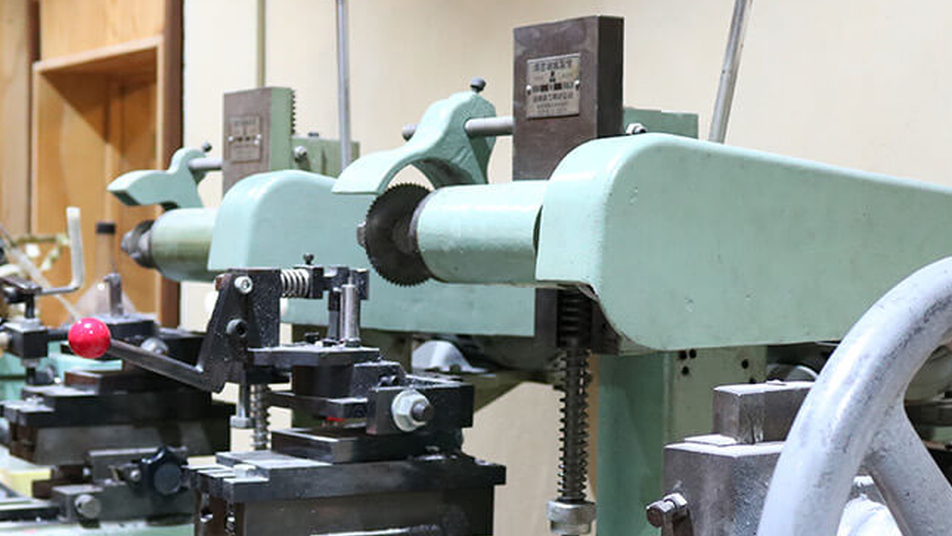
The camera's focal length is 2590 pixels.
<question>what is distance of the coil spring seen at (574, 393) to the camera
Use meters. Just the number.</question>
<answer>1.49</answer>
<question>So how long's the coil spring seen at (574, 393) (meters)? Just the number.</question>
<answer>0.12</answer>
